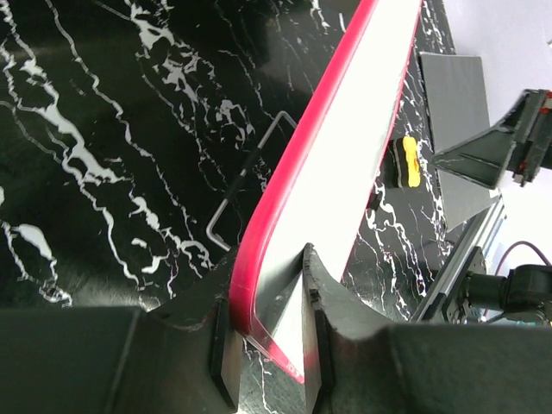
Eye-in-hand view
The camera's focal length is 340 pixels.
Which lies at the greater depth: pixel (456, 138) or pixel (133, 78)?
pixel (456, 138)
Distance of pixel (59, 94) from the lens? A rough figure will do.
0.22m
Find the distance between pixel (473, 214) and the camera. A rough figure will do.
0.66m
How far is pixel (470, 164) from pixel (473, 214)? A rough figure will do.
0.33m
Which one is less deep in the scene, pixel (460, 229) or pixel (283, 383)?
pixel (283, 383)
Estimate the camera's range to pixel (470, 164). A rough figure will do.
0.38m
